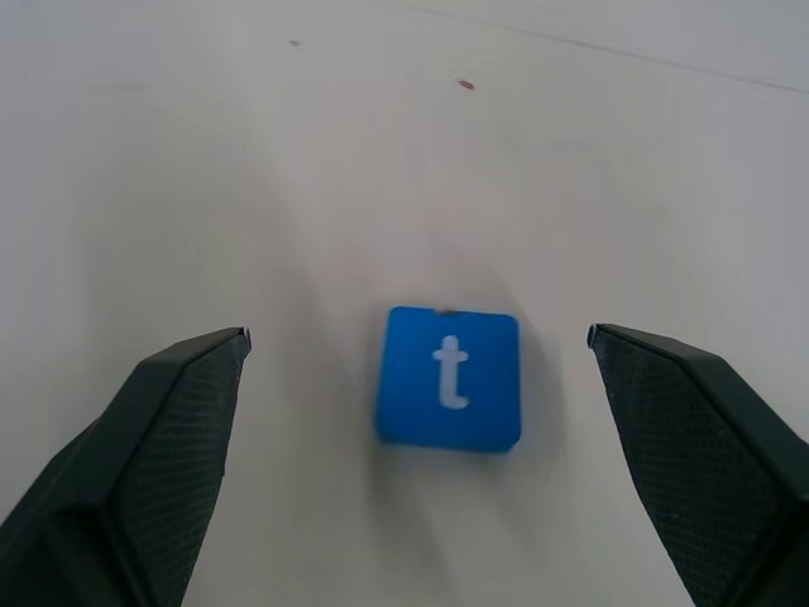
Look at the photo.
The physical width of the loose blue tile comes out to 0.030 metres.
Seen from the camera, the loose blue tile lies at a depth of 0.108 metres.
